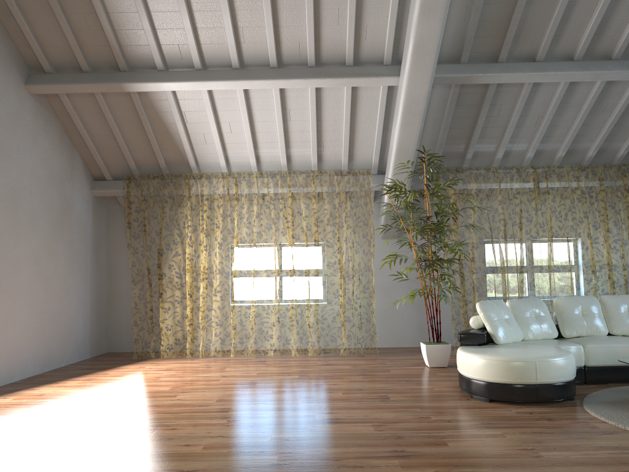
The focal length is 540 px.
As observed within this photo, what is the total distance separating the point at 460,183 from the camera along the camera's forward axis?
13.0 meters

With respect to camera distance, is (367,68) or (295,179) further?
(295,179)

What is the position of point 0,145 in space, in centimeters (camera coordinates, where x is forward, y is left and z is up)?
(563, 324, 93)

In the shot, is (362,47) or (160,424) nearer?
(160,424)

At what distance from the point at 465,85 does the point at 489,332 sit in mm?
3058

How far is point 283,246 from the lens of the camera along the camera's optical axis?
48.5ft

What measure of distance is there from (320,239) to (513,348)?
10.1 meters

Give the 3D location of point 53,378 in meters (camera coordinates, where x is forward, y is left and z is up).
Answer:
(5.94, 2.84, -1.56)

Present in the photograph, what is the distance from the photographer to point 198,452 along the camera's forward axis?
10.5 feet

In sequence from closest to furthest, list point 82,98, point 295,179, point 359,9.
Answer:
1. point 359,9
2. point 82,98
3. point 295,179

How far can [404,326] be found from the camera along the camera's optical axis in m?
8.29

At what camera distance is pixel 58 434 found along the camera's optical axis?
12.0 ft

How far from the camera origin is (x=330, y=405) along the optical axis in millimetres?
4357

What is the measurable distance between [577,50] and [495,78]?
37.3 inches

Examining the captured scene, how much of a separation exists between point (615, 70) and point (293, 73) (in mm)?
3565

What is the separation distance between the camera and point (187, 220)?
1652cm

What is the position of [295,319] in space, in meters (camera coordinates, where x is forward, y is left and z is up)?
(14.45, 0.51, -2.21)

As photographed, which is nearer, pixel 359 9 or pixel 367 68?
pixel 359 9

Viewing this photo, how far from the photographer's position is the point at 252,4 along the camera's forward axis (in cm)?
555

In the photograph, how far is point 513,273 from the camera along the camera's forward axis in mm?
12512

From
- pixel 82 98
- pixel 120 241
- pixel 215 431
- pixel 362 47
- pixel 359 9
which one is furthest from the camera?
pixel 120 241

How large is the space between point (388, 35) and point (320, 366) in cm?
381

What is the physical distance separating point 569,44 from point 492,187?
6.94 meters
